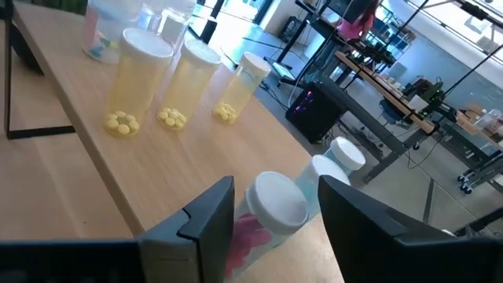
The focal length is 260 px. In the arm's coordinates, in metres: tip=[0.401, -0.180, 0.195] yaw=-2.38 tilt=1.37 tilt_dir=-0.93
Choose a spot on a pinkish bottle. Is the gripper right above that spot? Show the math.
Pinkish bottle: pixel (268, 212)
Where the gripper would land: (281, 185)
Offset right in the picture ~ -0.006 m
Offset up in the picture ~ -0.016 m
Picture right, in the arm's axes = (cos(yaw), sin(yaw)) = (cos(-2.38), sin(-2.38)) = (-0.724, -0.690)
Picture up, in the arm's axes = (-sin(yaw), cos(yaw)) = (0.690, -0.724)
Move = offset right * picture right + offset up * picture up = -0.006 * (-0.724, -0.690) + (-0.016) * (0.690, -0.724) = (-0.007, 0.016) m
Target = tip + move = (0.401, -0.180) + (-0.007, 0.016) = (0.394, -0.164) m
Distance to move = sqrt((-0.007)**2 + 0.016**2) = 0.017 m
Lined up (within 0.02 m)? 0.017 < 0.02, so yes
